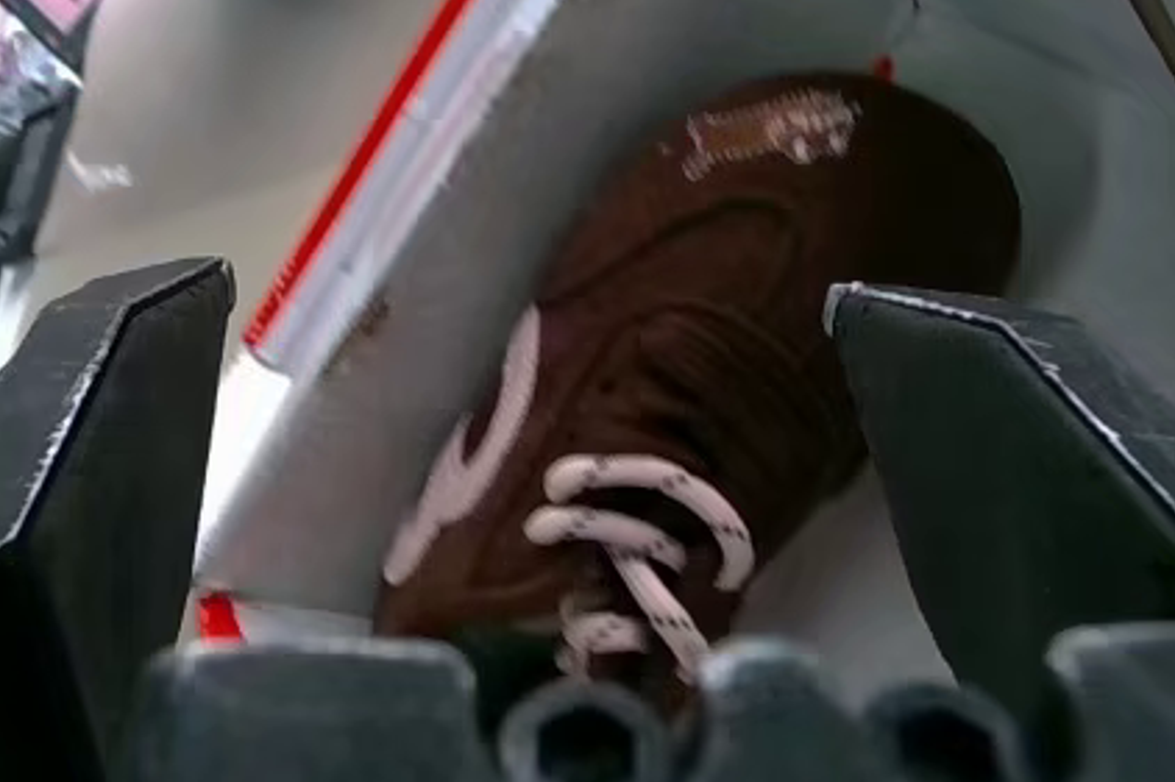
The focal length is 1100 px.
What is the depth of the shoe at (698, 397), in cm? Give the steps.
True size: about 5.6 cm
Opposite edges: (544, 278), (826, 497)
Size in pixels = sqrt((826 - 544)^2 + (497 - 278)^2) = 357 px
Distance = focal length * true size / size in pixels = 1100 * 5.6 / 357 = 17.3 cm
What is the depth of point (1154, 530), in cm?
6.2
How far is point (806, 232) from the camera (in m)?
0.157
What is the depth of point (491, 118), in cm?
18.2
